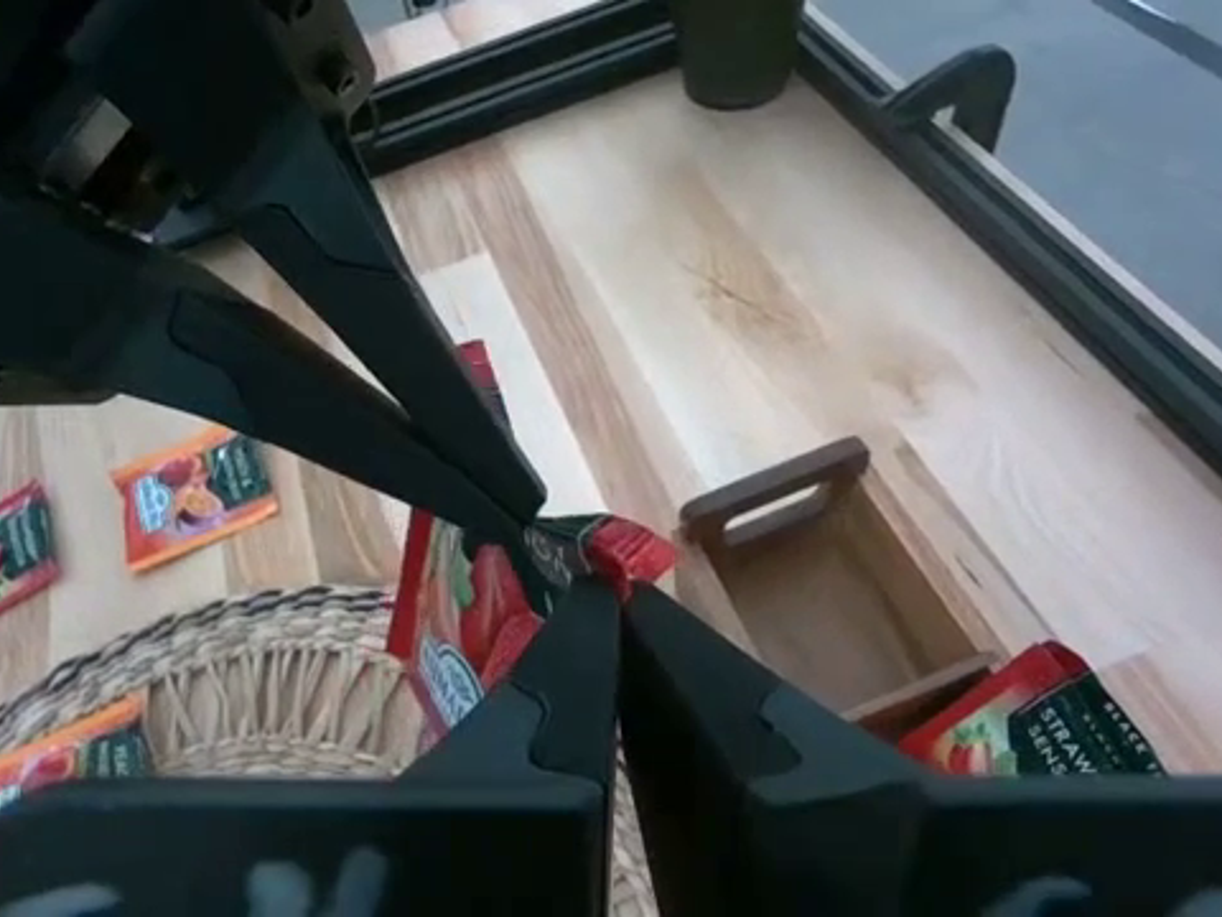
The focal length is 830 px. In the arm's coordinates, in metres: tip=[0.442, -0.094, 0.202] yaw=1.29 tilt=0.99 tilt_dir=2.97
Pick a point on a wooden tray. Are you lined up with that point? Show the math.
Wooden tray: at (856, 635)
Spot straight below the gripper: (612, 602)
Error right in the picture: about 0.080 m
Error up in the picture: about 0.079 m (as if seen from straight overhead; perspective puts the point's pixel below the landing spot)
Picture right, in the arm's axes = (cos(yaw), sin(yaw)) = (cos(1.29), sin(1.29)) = (0.277, 0.961)
Picture up, in the arm's axes = (-sin(yaw), cos(yaw)) = (-0.961, 0.277)
Move = error right * picture right + error up * picture up = 0.080 * (0.277, 0.961) + 0.079 * (-0.961, 0.277) = (-0.054, 0.099) m
Goal = tip + move = (0.442, -0.094) + (-0.054, 0.099) = (0.388, 0.005) m
Distance to move = sqrt((-0.054)^2 + 0.099^2) = 0.113 m
Lined up (within 0.02 m)? 0.113 >= 0.02, so no
